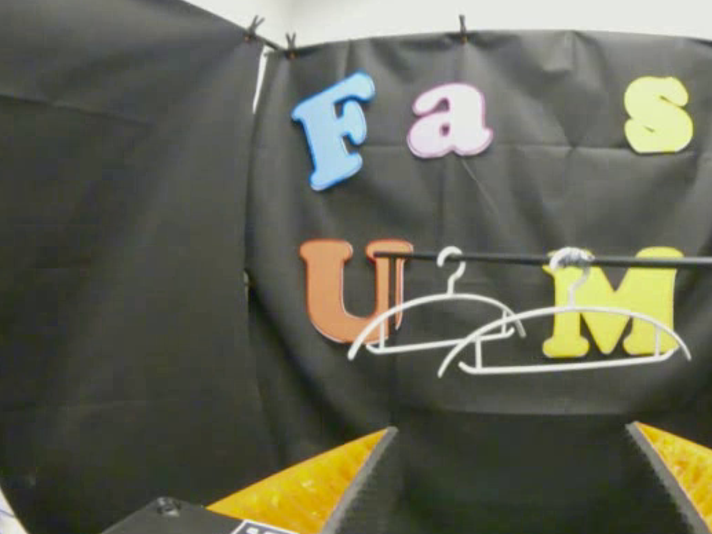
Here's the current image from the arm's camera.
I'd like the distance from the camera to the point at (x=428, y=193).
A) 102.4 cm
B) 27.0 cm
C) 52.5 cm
A) 102.4 cm
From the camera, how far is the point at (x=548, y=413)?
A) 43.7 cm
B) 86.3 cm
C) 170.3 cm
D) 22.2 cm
B) 86.3 cm
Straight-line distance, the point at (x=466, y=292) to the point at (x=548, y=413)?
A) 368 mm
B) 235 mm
A) 368 mm
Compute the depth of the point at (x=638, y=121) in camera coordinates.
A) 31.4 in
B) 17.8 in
A) 31.4 in
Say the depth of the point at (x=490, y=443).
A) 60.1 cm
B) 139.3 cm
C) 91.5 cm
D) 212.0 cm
C) 91.5 cm
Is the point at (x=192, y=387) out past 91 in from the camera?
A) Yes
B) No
B) No
